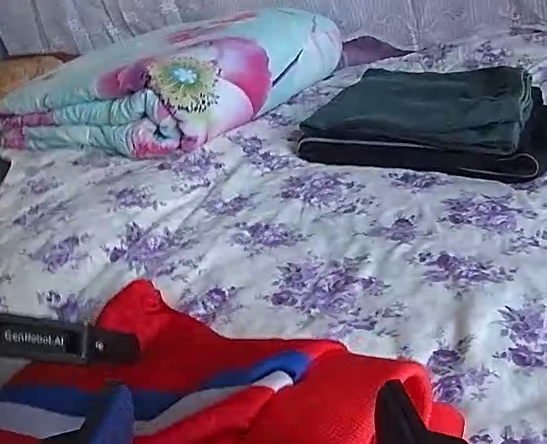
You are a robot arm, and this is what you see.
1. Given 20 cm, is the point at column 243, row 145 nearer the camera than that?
No
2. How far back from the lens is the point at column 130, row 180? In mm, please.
I'd estimate 522 mm.
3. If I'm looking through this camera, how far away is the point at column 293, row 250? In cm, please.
Looks like 38.8 cm.
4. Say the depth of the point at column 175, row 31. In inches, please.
It's 34.2 in away.
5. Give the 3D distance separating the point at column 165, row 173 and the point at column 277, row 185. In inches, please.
About 4.7 in.
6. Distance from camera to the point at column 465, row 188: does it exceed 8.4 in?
Yes
